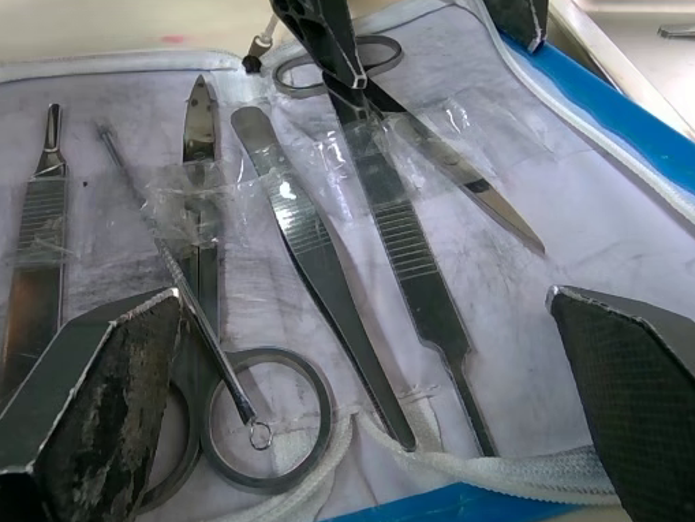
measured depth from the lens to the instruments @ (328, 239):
12 centimeters
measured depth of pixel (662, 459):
7 centimeters
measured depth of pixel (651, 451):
7 centimeters
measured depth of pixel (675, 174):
12 centimeters
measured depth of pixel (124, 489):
7 centimeters
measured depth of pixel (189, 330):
10 centimeters
